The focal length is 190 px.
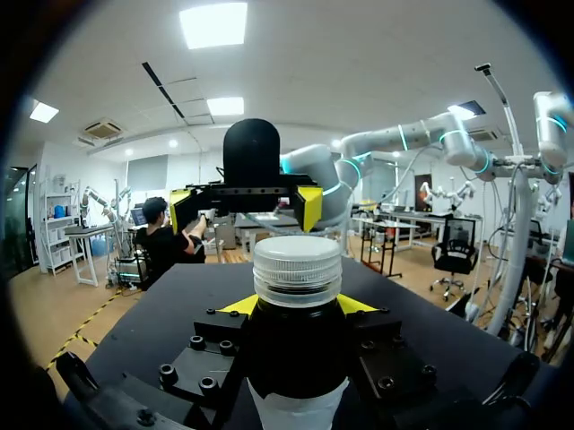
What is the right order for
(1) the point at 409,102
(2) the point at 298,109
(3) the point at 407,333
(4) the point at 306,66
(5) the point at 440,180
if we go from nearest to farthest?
(3) the point at 407,333 → (4) the point at 306,66 → (1) the point at 409,102 → (2) the point at 298,109 → (5) the point at 440,180

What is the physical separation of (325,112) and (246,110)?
3.822ft

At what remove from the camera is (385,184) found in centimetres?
448.6

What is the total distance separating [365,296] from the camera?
0.42m

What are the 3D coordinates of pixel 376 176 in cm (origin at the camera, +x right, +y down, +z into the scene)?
(210.8, -115.6, 444.1)

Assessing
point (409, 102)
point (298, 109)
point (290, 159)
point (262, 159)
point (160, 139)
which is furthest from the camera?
point (160, 139)

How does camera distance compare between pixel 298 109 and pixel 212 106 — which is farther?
pixel 298 109

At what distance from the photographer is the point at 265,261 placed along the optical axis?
0.09 m

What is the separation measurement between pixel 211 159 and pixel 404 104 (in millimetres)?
3847

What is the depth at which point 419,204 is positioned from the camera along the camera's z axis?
4.48 metres

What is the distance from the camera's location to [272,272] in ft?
0.27

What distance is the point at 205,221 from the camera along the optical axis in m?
2.09

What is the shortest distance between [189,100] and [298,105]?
150.6 centimetres

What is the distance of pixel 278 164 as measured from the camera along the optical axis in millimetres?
230

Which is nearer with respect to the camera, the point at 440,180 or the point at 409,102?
the point at 409,102

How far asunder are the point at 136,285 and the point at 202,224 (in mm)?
1267

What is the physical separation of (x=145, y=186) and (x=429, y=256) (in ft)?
21.80

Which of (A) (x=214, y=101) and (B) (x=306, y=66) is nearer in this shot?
(B) (x=306, y=66)

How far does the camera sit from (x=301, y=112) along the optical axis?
250.2cm

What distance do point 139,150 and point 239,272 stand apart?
4.54 meters

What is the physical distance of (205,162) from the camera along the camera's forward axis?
3.79m

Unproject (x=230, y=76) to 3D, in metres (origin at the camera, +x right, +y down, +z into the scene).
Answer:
(-0.685, -1.586, 1.550)

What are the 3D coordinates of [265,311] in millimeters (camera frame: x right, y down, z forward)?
(-14, 44, 85)
